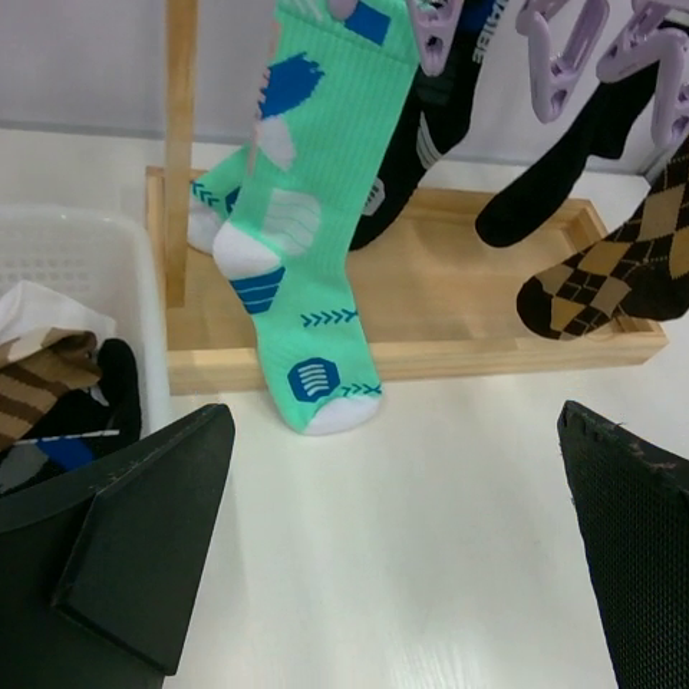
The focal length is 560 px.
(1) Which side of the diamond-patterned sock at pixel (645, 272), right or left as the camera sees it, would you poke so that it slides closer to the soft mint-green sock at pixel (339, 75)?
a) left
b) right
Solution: b)
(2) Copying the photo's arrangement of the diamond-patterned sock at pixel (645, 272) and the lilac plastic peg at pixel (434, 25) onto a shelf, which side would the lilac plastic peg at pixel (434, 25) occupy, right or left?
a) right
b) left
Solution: b)
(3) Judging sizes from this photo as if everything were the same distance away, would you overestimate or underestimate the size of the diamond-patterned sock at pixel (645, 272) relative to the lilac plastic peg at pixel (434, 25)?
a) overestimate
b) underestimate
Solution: b)
